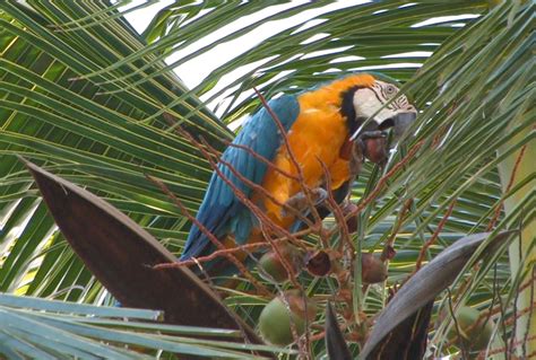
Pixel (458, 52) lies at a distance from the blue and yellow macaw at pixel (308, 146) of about 0.9 m.
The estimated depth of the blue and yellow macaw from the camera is 3.0 m.
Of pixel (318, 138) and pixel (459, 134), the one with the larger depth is pixel (318, 138).
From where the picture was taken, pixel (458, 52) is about 2.1 m away.
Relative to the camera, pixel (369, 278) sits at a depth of 2.0 m.
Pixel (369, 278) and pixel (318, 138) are 0.9 m apart.
